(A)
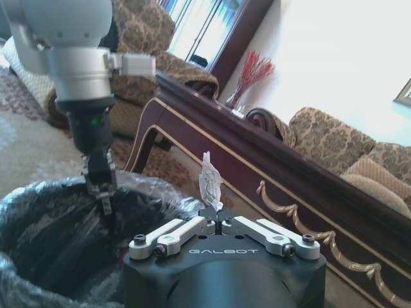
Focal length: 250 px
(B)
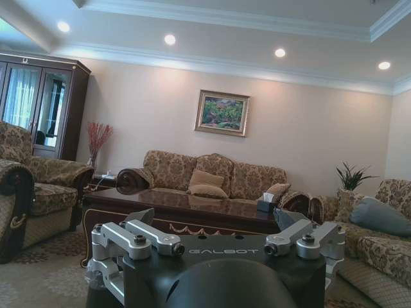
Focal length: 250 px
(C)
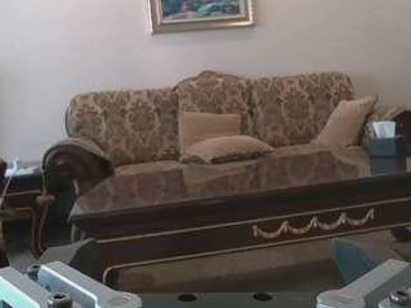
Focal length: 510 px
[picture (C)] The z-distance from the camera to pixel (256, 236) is 1.8 meters.
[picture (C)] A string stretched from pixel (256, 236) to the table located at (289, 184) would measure 0.2 meters.
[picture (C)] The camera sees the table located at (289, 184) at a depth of 1.9 meters.
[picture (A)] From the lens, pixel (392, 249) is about 0.6 meters away.
